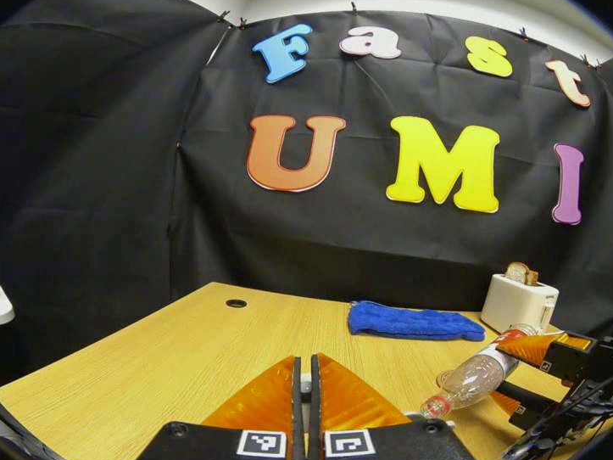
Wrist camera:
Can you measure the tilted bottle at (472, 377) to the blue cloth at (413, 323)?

Approximately 0.382 meters.

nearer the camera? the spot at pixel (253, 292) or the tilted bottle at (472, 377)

Going with the tilted bottle at (472, 377).

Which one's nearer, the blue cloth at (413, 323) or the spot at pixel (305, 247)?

Going with the blue cloth at (413, 323).

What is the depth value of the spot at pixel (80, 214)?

Estimated at 0.549 meters.

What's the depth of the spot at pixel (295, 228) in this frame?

About 0.769 meters.

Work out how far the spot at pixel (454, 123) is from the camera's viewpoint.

Around 0.687 meters.

